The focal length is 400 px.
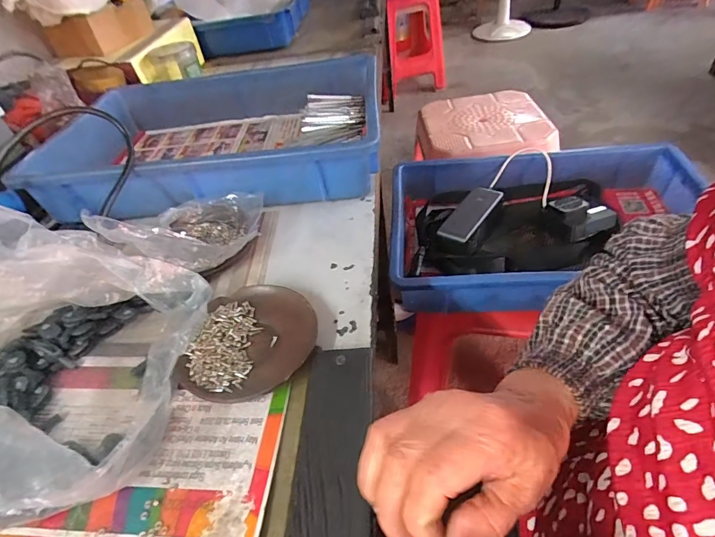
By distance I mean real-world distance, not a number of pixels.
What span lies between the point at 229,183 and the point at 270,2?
754 millimetres

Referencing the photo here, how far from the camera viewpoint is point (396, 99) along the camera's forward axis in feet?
7.666

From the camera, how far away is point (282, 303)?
0.365 m

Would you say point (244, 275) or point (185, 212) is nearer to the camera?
point (244, 275)

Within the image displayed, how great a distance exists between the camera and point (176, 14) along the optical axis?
95.9cm

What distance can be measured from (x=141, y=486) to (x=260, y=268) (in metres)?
0.214

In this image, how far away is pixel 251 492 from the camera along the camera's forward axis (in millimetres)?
260

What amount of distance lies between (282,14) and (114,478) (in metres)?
0.977

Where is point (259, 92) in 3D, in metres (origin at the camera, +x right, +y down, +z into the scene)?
(-0.155, -0.279, 0.642)

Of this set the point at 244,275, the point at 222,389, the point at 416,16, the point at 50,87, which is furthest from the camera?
the point at 416,16

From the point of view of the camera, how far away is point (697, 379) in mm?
215

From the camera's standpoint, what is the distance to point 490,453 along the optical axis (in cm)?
19.1

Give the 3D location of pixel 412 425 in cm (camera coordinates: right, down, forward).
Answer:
(2.9, 8.3, 21.4)

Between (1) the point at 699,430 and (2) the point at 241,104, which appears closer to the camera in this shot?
(1) the point at 699,430

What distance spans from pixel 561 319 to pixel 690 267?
0.090 meters

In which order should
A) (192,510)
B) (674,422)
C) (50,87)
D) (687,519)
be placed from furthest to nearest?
(50,87), (192,510), (674,422), (687,519)

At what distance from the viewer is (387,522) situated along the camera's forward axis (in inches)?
7.90

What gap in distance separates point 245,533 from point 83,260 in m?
0.248

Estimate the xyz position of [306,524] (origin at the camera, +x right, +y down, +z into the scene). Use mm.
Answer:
(-30, 149, 236)

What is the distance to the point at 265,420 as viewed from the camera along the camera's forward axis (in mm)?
295

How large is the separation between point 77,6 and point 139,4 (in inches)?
5.98

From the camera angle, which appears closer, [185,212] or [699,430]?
[699,430]

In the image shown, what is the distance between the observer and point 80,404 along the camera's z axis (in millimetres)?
324
